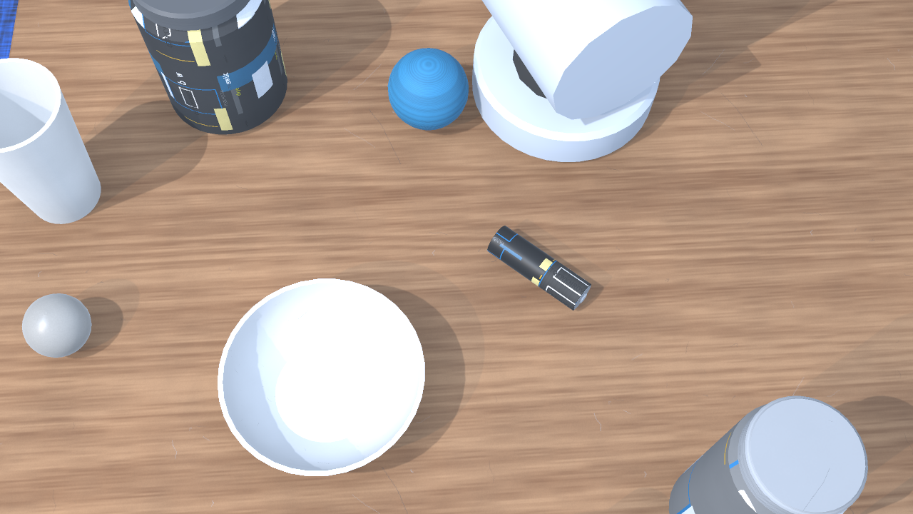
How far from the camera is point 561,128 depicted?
637mm

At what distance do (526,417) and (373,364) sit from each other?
10.2cm

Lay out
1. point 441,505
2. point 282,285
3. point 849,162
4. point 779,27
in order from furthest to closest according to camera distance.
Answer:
point 779,27 → point 849,162 → point 282,285 → point 441,505

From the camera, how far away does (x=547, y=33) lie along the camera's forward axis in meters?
0.568

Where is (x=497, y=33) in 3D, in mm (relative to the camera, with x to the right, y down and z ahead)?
(29, -160, 671)

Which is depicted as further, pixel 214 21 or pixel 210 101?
pixel 210 101

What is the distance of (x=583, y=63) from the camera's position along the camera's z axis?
564 mm

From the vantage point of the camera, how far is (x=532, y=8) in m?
0.575

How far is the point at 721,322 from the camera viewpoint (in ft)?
2.020

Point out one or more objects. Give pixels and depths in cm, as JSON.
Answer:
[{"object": "ball", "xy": [56, 325], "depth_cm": 56.4}, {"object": "bowl", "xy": [321, 377], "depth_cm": 58.9}]

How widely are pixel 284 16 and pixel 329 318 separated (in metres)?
0.259

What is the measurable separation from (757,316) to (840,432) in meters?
0.193

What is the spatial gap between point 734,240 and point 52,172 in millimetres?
447

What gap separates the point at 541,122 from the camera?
638mm

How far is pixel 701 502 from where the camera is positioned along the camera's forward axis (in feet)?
1.614

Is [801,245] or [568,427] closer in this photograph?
[568,427]

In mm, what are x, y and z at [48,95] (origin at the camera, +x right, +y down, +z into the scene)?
(-255, -101, 584)

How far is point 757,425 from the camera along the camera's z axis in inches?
17.00
